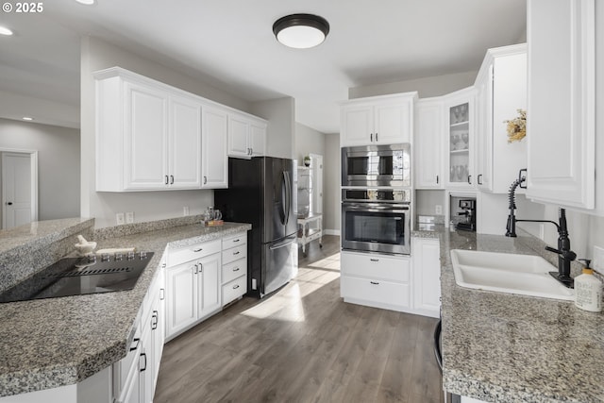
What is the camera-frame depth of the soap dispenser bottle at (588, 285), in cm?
111.7
